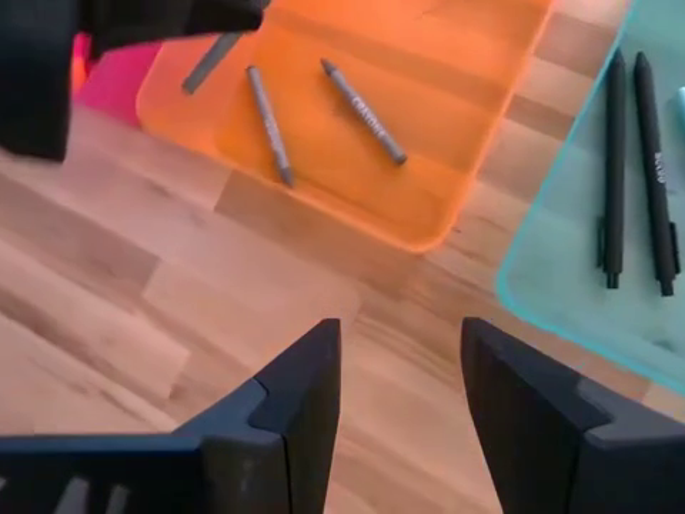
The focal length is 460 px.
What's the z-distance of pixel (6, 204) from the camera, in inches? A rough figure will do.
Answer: 14
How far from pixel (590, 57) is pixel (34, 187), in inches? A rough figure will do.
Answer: 15
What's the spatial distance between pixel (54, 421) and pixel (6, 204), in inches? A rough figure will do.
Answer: 6
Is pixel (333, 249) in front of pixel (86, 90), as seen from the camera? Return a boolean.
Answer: true
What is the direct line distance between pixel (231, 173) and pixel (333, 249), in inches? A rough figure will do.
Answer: 3
